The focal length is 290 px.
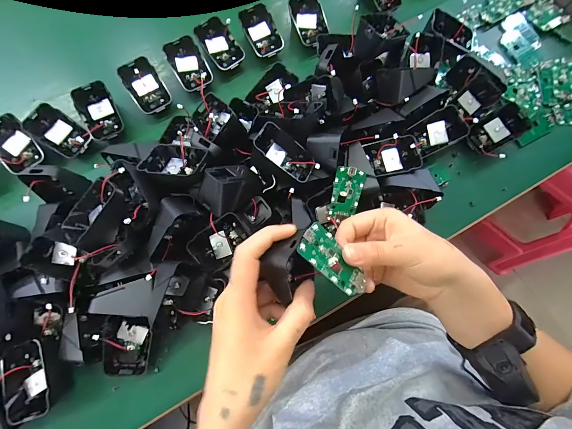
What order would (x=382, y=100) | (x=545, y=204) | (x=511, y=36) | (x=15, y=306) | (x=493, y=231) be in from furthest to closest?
(x=545, y=204) → (x=493, y=231) → (x=511, y=36) → (x=382, y=100) → (x=15, y=306)

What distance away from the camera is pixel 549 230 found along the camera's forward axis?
109.7 centimetres

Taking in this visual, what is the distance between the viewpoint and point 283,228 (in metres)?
0.218

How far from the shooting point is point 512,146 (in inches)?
15.20

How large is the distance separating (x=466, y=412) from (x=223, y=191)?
0.280 meters

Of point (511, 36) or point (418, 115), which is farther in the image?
point (511, 36)

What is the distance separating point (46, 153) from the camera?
356mm

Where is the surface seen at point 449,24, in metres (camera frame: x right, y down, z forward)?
(0.228, -0.264, 0.401)

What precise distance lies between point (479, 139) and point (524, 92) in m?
0.103

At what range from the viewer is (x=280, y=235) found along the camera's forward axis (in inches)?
8.45

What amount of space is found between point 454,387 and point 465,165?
26.8 centimetres

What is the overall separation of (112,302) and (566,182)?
3.096 ft

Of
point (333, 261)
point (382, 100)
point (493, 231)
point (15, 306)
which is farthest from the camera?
point (493, 231)

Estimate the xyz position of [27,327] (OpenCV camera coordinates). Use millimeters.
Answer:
(-269, 118, 300)

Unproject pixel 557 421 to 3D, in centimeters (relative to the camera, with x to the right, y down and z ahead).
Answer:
(19.0, 14.5, 20.2)

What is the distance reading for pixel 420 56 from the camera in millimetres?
398

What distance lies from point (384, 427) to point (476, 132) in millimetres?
360

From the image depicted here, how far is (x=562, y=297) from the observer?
97.5 centimetres

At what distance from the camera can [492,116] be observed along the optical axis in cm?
36.8

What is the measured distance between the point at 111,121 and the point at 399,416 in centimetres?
46.3

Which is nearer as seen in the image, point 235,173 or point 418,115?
point 235,173

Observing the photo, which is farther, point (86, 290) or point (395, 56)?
point (395, 56)

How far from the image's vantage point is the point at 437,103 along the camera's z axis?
37.4cm
